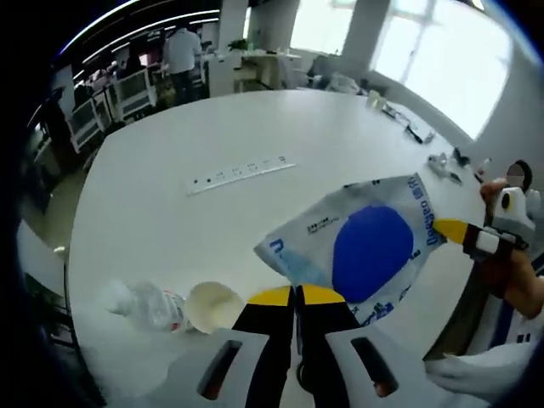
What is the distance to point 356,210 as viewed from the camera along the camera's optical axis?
0.478ft

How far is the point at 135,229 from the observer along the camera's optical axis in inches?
11.35

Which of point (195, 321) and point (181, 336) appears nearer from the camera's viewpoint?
point (195, 321)

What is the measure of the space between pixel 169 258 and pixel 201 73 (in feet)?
9.062

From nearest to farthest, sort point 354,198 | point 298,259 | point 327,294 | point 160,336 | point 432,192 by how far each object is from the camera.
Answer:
1. point 327,294
2. point 298,259
3. point 354,198
4. point 160,336
5. point 432,192

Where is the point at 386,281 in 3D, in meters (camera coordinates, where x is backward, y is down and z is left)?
(-0.141, 0.066, -0.089)

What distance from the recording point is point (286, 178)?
43.0 centimetres

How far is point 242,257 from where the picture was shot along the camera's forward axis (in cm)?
30.4

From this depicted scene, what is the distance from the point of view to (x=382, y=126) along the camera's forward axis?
76.9 centimetres

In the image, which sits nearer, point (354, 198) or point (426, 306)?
point (354, 198)

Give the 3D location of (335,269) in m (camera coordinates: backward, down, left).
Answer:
(-0.129, 0.045, -0.035)

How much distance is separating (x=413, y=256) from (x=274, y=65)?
3275mm

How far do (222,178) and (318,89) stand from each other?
1.862 metres

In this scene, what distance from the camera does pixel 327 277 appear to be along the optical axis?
12.6cm

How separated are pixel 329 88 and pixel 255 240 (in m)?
1.942

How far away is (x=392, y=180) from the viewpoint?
0.170 metres

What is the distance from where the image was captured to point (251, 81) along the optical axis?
10.192 feet
